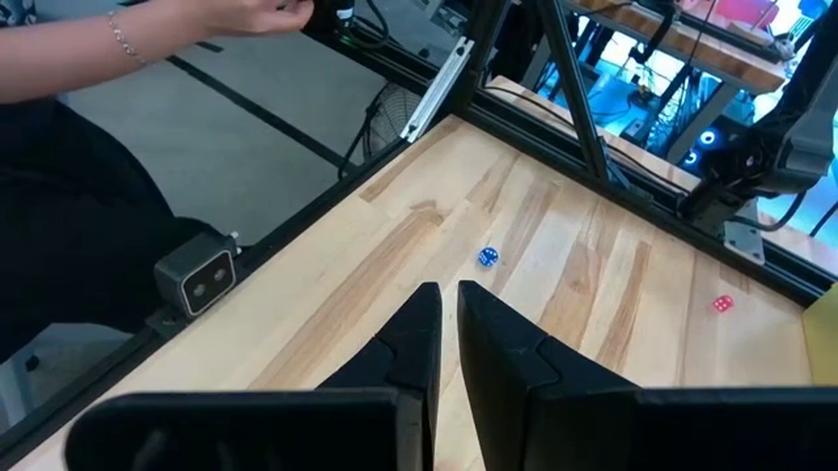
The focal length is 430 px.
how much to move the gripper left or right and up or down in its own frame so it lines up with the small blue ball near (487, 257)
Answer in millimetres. 60 millimeters right, 120 millimeters down
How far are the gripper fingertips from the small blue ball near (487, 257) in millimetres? 331 millimeters
